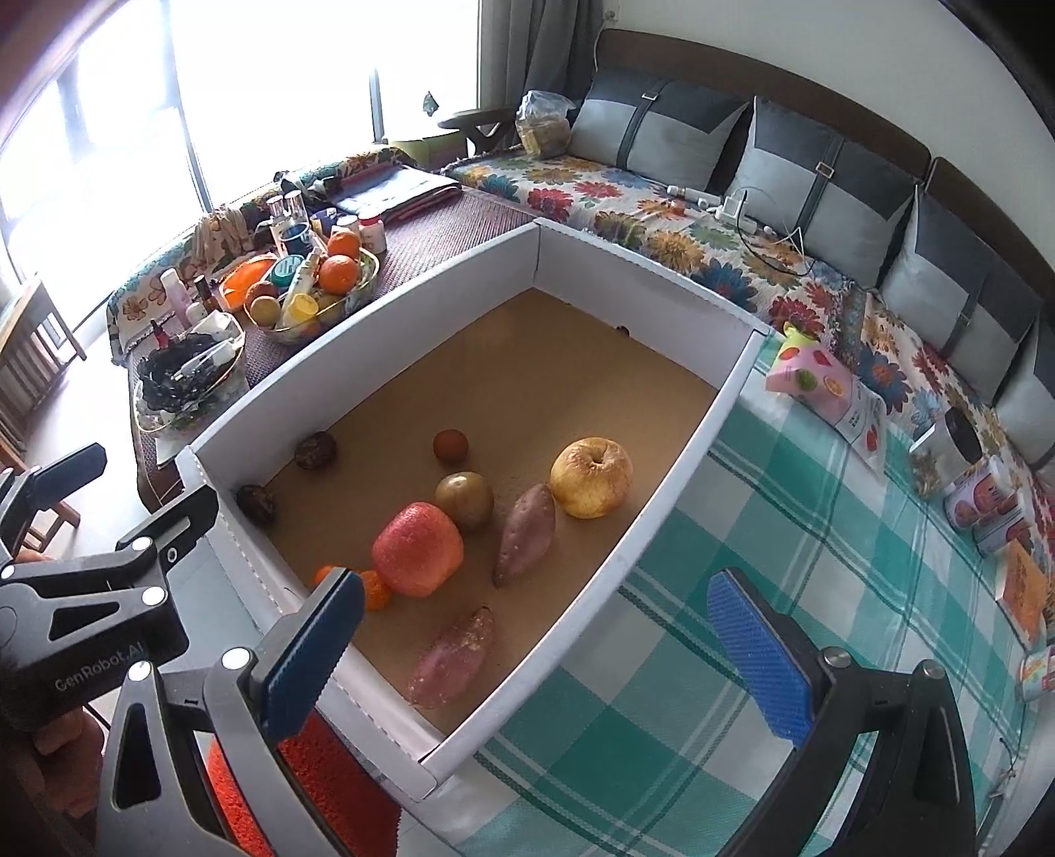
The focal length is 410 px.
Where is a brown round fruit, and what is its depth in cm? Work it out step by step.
Position in the image: (465, 500)
Endpoints: (446, 476), (487, 520)
Size in pixels = √((487 - 446)² + (520 - 476)²) = 60 px
Real size ≈ 4.7 cm
Distance = focal length × real size / size in pixels = 410 × 4.7 / 60 = 32.1 cm
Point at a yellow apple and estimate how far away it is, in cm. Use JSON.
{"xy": [591, 476], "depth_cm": 30.2}
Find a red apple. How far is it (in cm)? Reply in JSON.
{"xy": [417, 549], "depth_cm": 25.7}
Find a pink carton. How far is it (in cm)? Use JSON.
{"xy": [818, 383], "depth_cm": 40.3}
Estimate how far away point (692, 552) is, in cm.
33.1
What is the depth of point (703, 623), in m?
0.297
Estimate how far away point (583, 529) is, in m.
0.334
